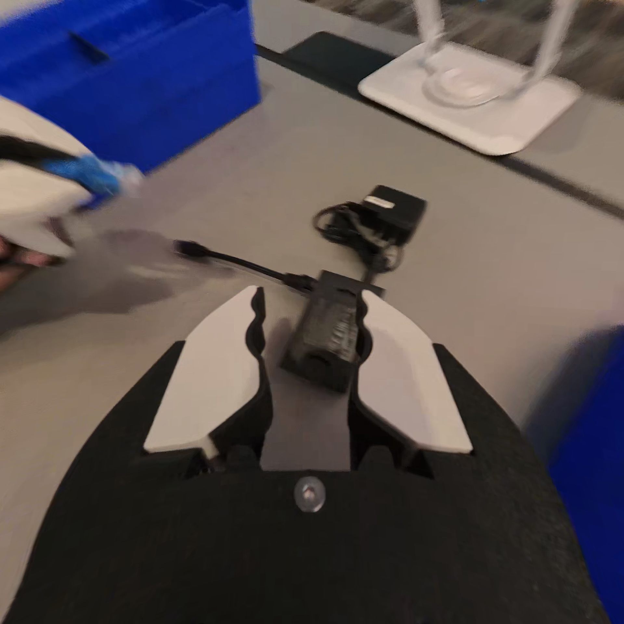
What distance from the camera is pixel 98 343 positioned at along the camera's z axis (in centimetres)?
23.0

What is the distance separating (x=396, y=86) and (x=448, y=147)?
130 millimetres

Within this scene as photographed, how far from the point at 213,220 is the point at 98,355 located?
0.167 metres

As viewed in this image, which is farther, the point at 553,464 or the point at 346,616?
the point at 553,464

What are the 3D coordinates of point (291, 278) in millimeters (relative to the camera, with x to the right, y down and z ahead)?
(-17, -28, 220)

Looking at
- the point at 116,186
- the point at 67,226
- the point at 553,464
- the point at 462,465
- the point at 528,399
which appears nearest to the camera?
the point at 462,465

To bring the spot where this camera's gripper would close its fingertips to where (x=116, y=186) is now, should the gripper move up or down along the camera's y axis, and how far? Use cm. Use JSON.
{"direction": "up", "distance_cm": 4.7}

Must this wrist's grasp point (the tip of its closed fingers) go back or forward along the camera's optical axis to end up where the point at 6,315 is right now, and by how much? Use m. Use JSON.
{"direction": "forward", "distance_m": 0.106}

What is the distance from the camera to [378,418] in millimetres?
67

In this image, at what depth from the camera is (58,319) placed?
24.3cm

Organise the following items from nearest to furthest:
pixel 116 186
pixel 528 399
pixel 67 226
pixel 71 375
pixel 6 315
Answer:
pixel 116 186
pixel 528 399
pixel 71 375
pixel 6 315
pixel 67 226

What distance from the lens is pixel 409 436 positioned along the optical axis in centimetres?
6.2

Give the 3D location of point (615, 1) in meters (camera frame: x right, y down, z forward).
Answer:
(2.139, -2.192, 1.846)

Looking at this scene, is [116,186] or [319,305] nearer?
[116,186]

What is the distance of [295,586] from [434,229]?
28.0cm

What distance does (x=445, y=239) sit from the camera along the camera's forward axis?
9.93 inches

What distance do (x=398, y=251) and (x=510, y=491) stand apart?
0.222 m

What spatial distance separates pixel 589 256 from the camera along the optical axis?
0.767 feet

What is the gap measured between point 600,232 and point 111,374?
17.83 inches

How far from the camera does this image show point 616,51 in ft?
5.223

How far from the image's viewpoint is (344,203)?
259mm

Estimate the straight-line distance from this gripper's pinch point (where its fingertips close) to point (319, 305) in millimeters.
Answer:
58

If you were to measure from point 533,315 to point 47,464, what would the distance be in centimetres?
39.1

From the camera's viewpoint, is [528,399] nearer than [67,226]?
Yes

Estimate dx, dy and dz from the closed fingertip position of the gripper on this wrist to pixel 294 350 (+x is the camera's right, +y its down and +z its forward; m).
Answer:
(-0.012, 0.038, 0.047)

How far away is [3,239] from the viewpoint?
0.449 feet

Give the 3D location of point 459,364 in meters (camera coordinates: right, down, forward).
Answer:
(0.047, 0.017, 0.083)
